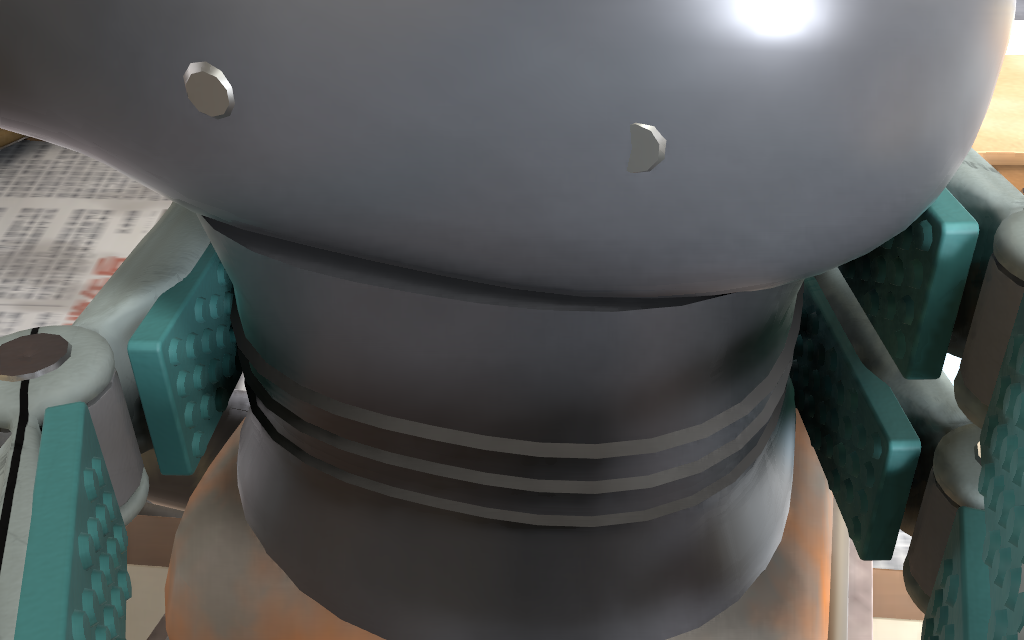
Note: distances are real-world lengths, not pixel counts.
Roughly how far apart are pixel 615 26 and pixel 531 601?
0.07 m

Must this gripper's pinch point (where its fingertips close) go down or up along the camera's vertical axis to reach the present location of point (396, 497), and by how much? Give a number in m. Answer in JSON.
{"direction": "down", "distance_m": 0.027}

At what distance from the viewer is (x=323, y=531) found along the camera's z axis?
0.11 m

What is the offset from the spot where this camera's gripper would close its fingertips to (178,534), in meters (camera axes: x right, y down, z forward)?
(-0.048, 0.036, 0.000)

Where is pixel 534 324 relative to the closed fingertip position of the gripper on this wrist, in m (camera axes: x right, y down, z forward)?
(-0.001, 0.008, -0.045)

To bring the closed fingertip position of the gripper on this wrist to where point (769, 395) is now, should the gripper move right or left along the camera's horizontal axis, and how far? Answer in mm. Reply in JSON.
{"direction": "right", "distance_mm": 26}

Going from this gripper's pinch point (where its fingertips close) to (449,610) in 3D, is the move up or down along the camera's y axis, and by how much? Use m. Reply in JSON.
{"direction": "down", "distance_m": 0.040}

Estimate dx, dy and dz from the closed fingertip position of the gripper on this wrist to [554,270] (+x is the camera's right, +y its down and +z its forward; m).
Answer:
(0.001, 0.003, -0.049)

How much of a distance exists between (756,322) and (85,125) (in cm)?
6.8

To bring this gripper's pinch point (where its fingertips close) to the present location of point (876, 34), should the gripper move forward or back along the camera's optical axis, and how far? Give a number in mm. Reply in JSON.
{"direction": "back", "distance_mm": 61}

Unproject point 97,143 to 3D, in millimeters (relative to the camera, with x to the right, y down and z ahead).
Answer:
(-41, -18, 96)

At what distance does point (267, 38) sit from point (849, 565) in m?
0.14

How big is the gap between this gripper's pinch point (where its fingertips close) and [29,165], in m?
0.33

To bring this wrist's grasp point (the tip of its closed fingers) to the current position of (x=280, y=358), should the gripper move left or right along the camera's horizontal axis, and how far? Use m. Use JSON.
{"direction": "left", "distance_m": 0.028}

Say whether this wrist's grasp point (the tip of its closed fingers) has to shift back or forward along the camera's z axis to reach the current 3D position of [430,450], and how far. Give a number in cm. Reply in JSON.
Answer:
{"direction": "back", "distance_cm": 3.0}

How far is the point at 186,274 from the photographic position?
0.363 feet

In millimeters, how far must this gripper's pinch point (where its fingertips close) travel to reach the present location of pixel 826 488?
54

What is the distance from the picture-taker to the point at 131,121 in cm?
8.9

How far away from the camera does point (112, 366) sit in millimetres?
97

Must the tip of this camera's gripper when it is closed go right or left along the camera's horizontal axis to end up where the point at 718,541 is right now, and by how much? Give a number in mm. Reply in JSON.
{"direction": "right", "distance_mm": 21}
